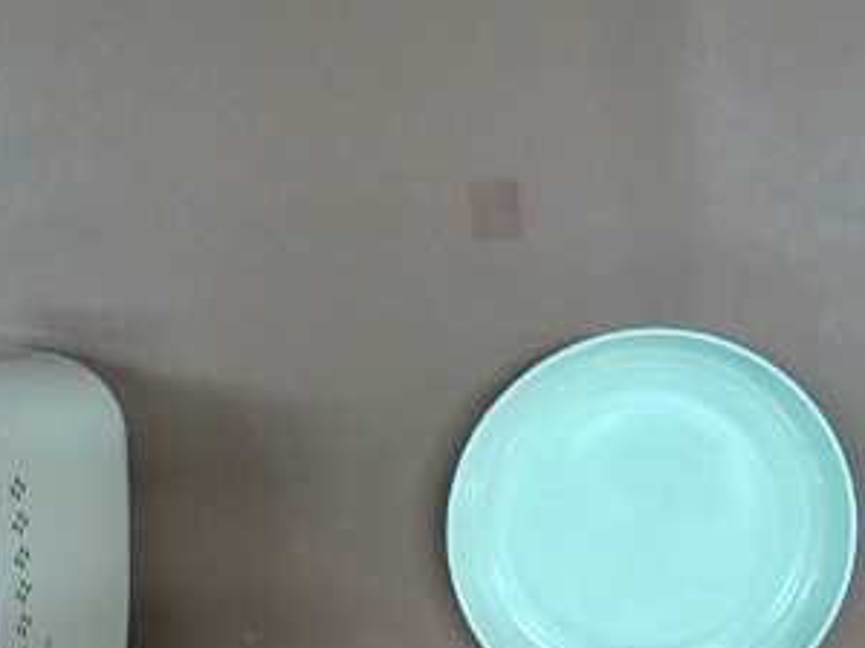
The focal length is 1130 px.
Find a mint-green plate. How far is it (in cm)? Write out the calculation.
Pixel: (652, 499)
Edges: (446, 530), (854, 530)
Apparent size = 854 - 446 = 408 px
Actual size ≈ 20.0 cm
Distance = focal length × actual size / apparent size = 1130 × 20.0 / 408 = 55.4 cm
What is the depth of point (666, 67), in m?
0.55
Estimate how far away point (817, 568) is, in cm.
55.3
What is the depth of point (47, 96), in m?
0.55
